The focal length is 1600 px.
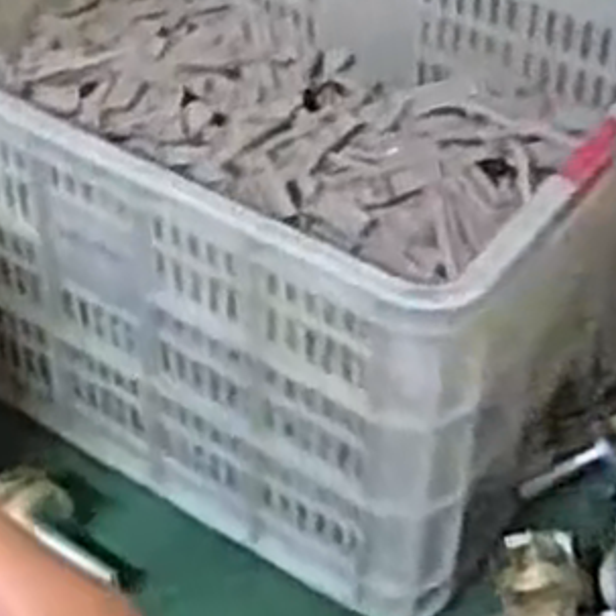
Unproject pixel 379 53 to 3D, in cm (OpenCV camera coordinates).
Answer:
(5.6, -19.8, 124.7)

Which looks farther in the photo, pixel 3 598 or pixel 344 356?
pixel 344 356

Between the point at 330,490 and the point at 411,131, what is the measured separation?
294 mm

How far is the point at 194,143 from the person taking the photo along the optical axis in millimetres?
1154

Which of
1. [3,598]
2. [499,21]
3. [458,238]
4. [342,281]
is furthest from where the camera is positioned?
[499,21]

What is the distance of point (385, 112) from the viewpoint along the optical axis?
1.19 meters

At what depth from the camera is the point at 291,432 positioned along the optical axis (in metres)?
1.02

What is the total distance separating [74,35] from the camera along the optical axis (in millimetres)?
1260

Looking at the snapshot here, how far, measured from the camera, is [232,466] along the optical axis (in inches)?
42.83

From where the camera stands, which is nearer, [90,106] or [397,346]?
[397,346]

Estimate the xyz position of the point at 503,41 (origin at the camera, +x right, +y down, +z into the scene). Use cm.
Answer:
(14.3, -19.5, 117.3)

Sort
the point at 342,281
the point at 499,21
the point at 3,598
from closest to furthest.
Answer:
the point at 3,598 → the point at 342,281 → the point at 499,21

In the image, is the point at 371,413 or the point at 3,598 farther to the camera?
the point at 371,413

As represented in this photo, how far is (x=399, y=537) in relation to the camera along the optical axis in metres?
1.02

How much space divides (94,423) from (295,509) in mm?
165

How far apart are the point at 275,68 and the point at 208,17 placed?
0.09 m

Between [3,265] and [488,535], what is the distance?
1.234 feet

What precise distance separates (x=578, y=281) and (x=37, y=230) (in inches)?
14.37

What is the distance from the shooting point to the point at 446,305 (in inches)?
34.25

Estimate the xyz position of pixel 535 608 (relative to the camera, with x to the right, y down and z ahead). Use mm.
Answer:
(134, 178, 984)

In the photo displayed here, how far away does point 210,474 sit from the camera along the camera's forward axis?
3.617ft

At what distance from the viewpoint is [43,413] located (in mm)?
1168

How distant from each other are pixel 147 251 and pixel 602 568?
0.36 metres
